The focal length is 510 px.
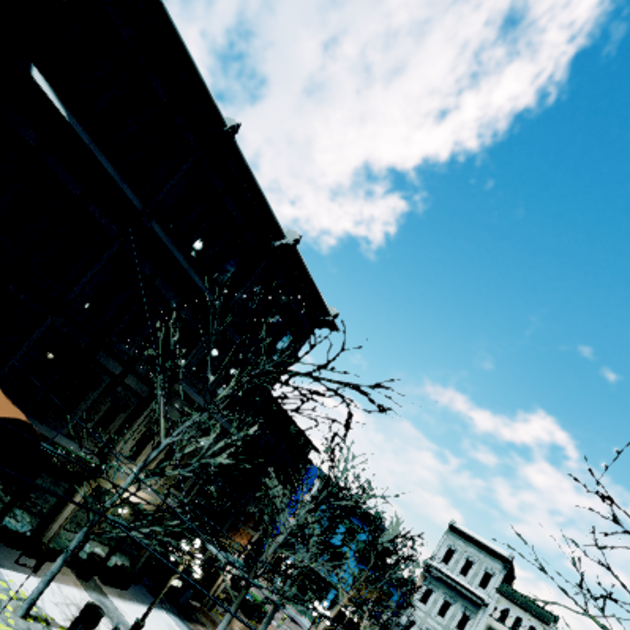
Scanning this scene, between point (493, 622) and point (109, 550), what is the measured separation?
115 ft

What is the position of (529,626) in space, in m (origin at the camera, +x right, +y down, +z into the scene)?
(15.93, 23.87, 40.17)

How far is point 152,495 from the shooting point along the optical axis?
17.9 m

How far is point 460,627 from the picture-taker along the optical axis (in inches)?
1625

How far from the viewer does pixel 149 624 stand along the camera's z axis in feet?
55.5

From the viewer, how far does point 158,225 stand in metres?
15.5

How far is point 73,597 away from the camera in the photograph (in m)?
14.4

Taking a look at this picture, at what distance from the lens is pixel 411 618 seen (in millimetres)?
42202

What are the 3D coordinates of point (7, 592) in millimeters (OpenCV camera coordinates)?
(-8082, 7264, 11835)

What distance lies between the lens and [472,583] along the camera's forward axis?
139ft

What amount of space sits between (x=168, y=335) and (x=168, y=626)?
11.2 meters

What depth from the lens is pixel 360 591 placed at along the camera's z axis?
28.1 meters

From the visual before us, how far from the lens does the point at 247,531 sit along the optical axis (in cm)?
2493

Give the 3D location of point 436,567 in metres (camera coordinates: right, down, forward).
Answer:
(9.83, 21.49, 43.64)
